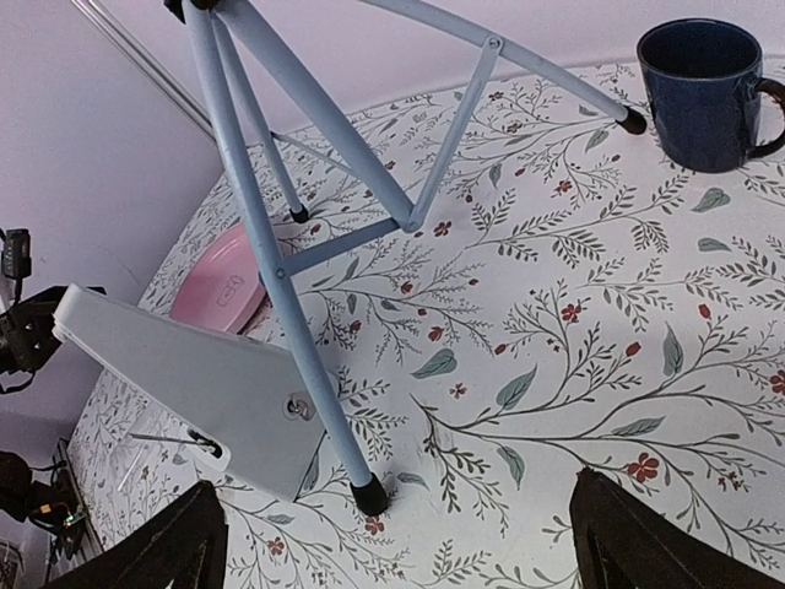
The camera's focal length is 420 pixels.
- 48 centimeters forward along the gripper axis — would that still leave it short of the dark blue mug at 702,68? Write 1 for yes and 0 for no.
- 0
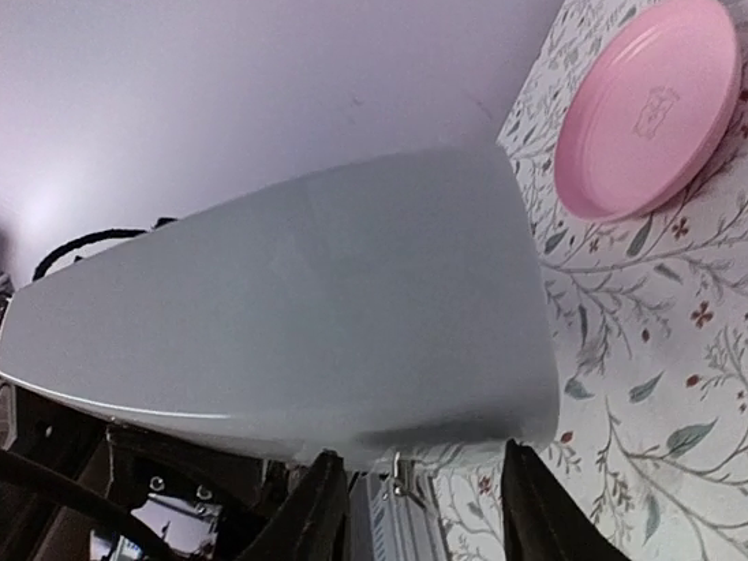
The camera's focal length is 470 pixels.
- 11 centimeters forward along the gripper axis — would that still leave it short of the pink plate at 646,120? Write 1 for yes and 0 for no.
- 1
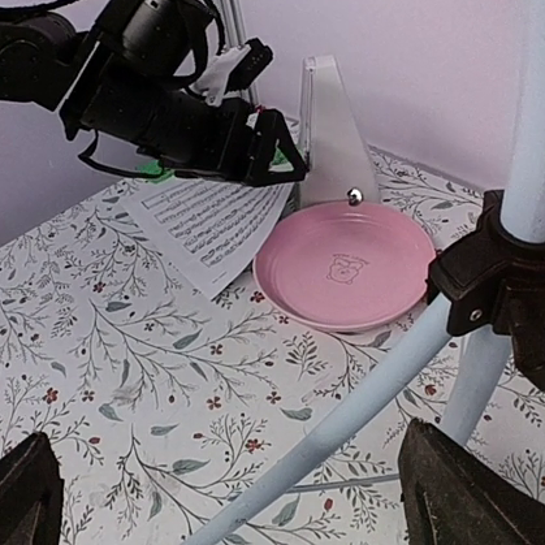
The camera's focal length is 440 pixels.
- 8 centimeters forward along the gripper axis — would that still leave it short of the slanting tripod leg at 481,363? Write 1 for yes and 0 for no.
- 0
